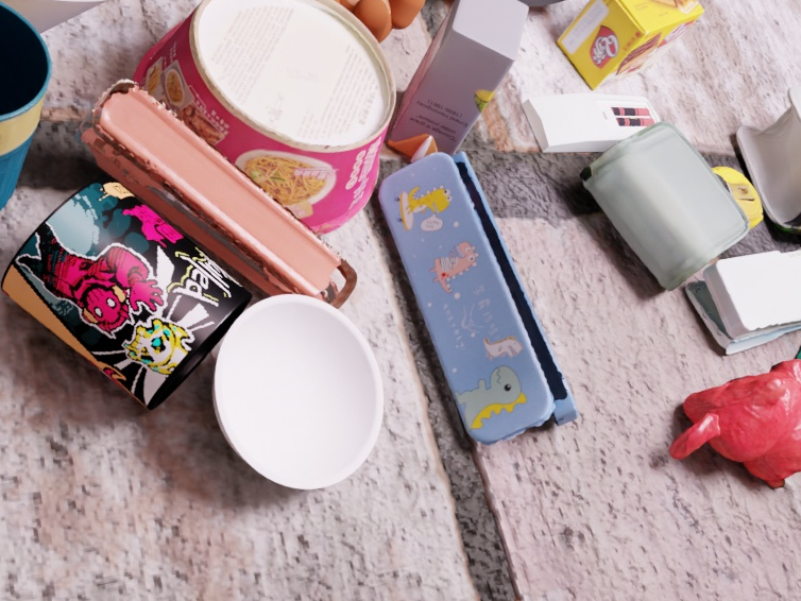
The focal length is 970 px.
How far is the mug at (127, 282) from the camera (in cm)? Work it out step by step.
Edges: (42, 221), (207, 356)
Physical size across the line of sight ≈ 11.8 cm
Apparent size = √((207 - 42)² + (356 - 221)²) = 213 px
Depth = focal length × physical size / apparent size = 970 × 11.8 / 213 = 53.7 cm
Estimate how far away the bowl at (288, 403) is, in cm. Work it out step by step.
Edges: (295, 293), (295, 489)
Physical size across the line of sight ≈ 11.2 cm
Apparent size = 489 - 293 = 196 px
Depth = focal length × physical size / apparent size = 970 × 11.2 / 196 = 55.4 cm
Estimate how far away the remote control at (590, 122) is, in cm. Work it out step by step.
Edges: (529, 123), (659, 121)
Physical size across the line of sight ≈ 11.4 cm
Apparent size = √((659 - 529)² + (123 - 121)²) = 130 px
Depth = focal length × physical size / apparent size = 970 × 11.4 / 130 = 85.1 cm
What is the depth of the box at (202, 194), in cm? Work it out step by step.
Edges: (95, 105), (341, 306)
Physical size across the line of sight ≈ 19.2 cm
Apparent size = √((341 - 95)² + (306 - 105)²) = 318 px
Depth = focal length × physical size / apparent size = 970 × 19.2 / 318 = 58.6 cm
